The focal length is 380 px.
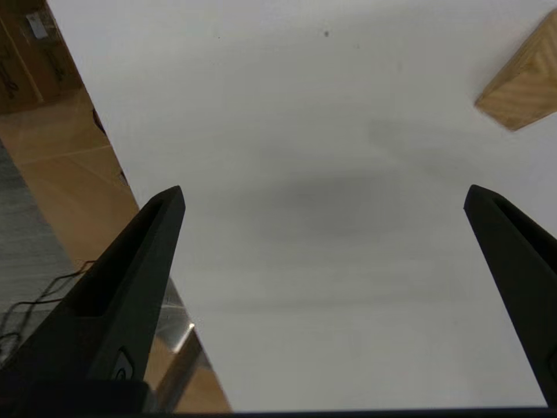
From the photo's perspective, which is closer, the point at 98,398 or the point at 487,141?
the point at 98,398

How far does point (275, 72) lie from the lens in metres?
0.191

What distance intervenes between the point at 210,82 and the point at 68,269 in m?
1.368

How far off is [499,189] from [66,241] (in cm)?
138.3

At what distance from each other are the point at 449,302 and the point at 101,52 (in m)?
0.248

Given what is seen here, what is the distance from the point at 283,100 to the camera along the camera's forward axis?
7.73 inches

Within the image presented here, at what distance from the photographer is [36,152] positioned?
1153 millimetres

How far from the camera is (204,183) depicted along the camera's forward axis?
0.229m

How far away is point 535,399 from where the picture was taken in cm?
24.4

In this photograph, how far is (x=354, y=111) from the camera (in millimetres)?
190

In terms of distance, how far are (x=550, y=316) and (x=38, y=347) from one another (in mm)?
104

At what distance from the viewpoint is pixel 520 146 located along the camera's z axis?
17.8 centimetres

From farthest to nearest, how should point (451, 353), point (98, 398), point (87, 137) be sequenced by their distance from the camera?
point (87, 137), point (451, 353), point (98, 398)

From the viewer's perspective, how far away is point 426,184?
0.648 ft

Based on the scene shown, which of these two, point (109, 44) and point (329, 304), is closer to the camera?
point (109, 44)

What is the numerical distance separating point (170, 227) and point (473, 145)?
152mm

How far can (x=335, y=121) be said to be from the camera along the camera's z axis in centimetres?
19.5

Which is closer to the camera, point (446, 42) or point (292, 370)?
point (446, 42)

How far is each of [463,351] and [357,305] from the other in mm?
78

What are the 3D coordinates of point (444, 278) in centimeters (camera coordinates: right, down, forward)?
(10.1, 4.2, 22.0)

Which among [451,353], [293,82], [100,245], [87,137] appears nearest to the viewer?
[293,82]

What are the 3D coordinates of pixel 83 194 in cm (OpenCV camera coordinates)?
(-59.6, -4.5, 118.3)

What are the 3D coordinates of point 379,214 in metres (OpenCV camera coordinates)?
(0.058, 0.003, 0.211)
